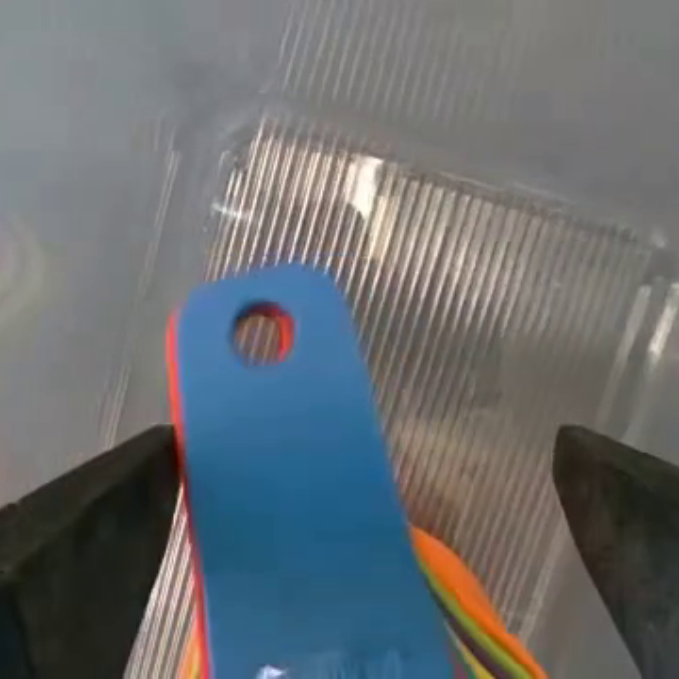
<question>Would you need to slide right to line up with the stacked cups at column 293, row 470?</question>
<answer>Nope.</answer>
